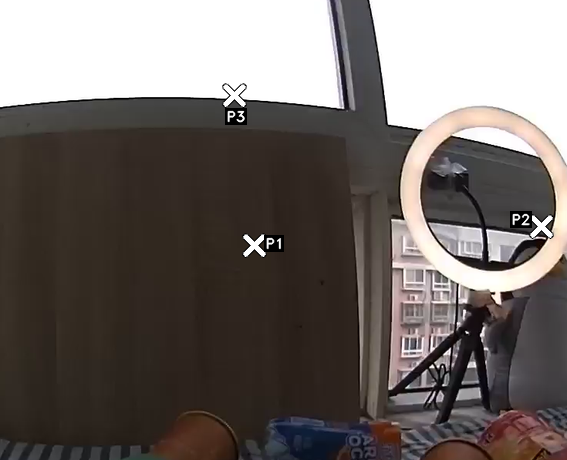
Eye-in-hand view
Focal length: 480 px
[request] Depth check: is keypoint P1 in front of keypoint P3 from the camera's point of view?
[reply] Yes.
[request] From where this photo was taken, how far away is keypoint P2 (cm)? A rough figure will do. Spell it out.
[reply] Seventy-eight centimetres.
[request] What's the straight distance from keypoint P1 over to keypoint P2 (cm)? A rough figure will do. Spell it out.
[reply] Fifty-five centimetres.
